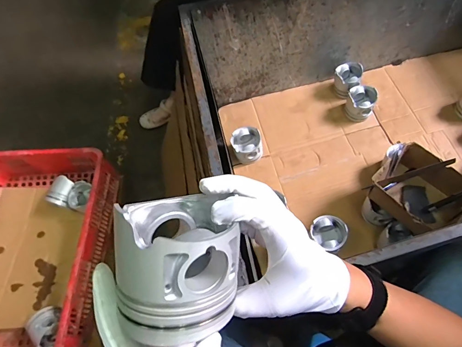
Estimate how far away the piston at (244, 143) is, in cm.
99.5
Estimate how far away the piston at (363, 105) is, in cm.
105.5
